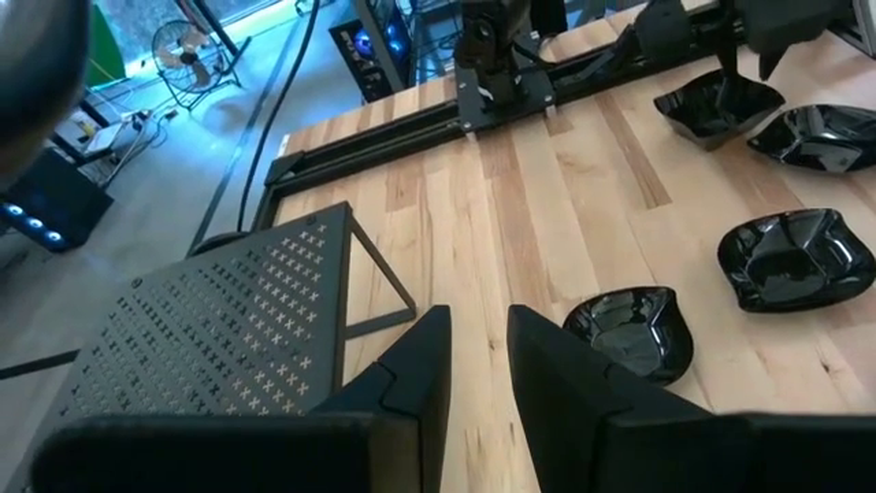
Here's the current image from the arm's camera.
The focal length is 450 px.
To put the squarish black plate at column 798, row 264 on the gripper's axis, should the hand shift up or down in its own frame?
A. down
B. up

A

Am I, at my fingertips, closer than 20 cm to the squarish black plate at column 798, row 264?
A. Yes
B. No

B

